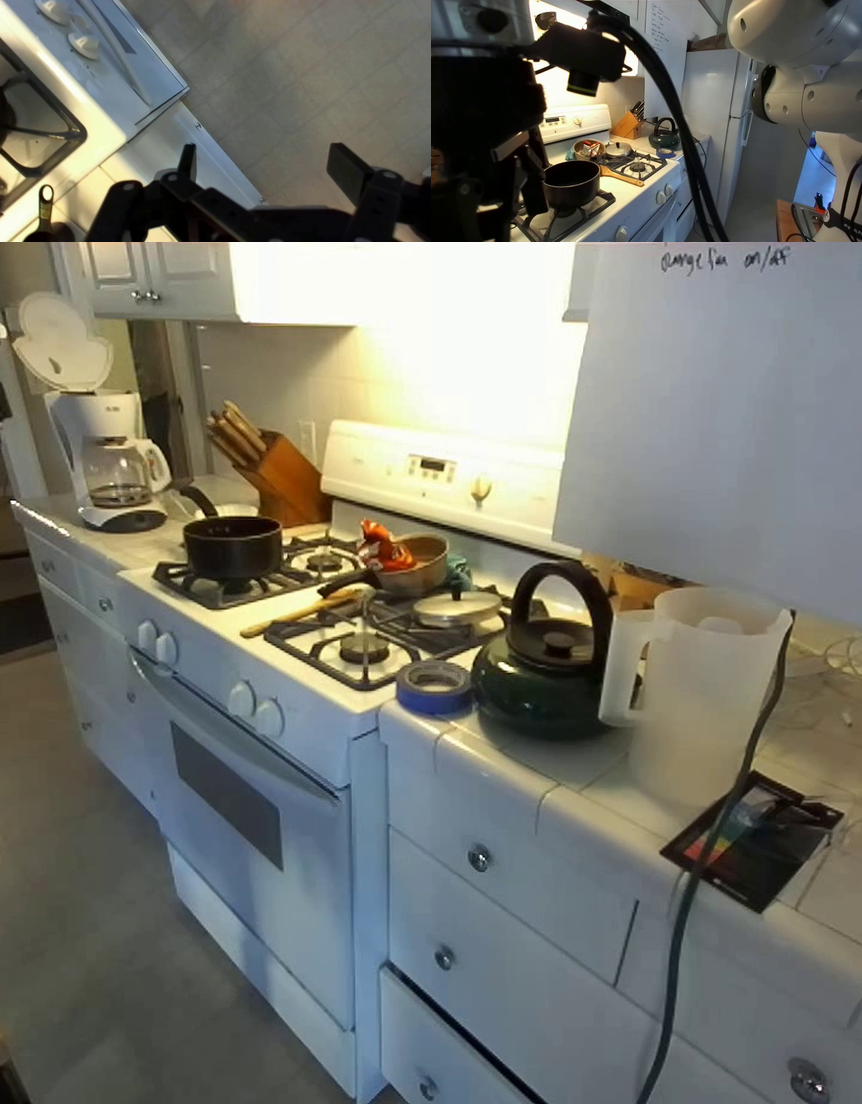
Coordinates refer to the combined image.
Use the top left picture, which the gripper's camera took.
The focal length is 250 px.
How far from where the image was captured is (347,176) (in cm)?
13.6

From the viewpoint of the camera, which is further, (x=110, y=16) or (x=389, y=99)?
(x=389, y=99)

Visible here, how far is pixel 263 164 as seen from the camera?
139.1 centimetres

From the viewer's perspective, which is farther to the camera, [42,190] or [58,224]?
[58,224]

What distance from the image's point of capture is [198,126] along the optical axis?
1076mm

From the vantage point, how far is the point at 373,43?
1.244 metres

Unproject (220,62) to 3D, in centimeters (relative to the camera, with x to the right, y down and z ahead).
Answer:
(1.9, -31.1, 126.0)

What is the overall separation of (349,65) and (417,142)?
60.4cm

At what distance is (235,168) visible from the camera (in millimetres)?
1172

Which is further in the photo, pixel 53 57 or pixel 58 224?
pixel 58 224

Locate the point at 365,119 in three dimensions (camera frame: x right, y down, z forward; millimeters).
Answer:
(803, -18, 1337)

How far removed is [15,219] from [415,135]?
1724 millimetres

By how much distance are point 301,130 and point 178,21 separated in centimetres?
85.6

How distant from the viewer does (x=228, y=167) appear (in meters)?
1.051

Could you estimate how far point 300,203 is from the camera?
4.751ft

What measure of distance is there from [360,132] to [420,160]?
406 millimetres

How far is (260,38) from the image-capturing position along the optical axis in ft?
4.040
